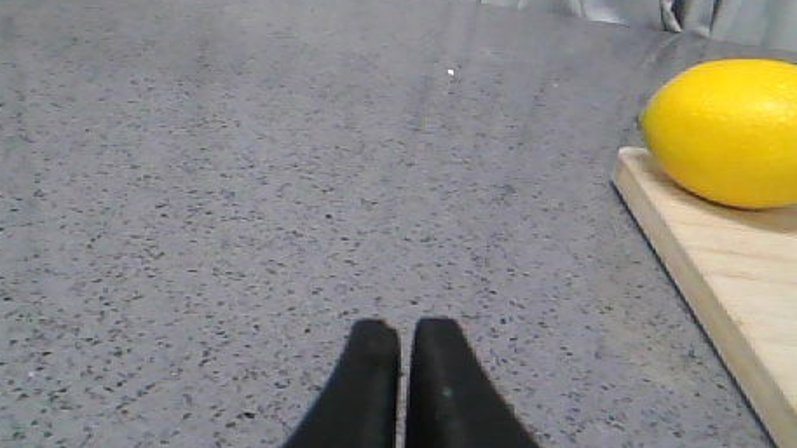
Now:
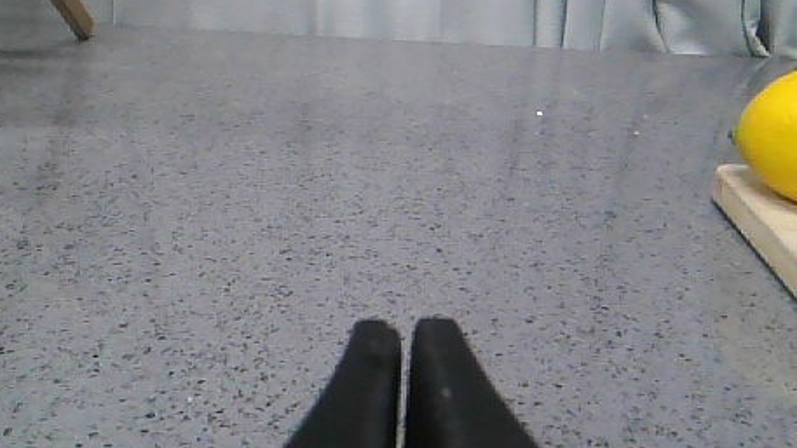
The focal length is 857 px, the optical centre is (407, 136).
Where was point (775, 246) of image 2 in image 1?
[667, 239]
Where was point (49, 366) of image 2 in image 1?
out of view
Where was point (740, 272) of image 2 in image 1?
[630, 262]
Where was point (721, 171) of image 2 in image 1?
[622, 154]
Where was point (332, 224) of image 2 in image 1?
[217, 177]
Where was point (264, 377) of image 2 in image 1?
[118, 352]
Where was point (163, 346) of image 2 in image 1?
[7, 308]
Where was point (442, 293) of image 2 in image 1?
[326, 265]
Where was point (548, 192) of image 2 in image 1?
[449, 159]
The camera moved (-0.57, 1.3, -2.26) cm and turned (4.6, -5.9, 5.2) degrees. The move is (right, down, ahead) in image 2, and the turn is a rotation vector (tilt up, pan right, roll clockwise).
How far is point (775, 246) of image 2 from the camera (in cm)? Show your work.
Same point in image 1: (667, 239)
Lens distortion: small
Corrected for the turn = (667, 239) rotated by (-4.6, 5.9, -5.2) degrees = (783, 285)
Parallax in y = 285 − 246 = 39 px
Pixels from centre = 285 − 136 = 149 px
Depth = (focal length × move down − pixels from centre × move ahead) / parallax = (857 × 1.3 − 149 × (-2.26)) / 39 = (1114.1 − (-336.74)) / 39 = 1450.84 / 39 = 37.2 cm
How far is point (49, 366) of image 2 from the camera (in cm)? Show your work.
Same point in image 1: out of view, so can't triangulate
Depth ≈ 28.8 cm
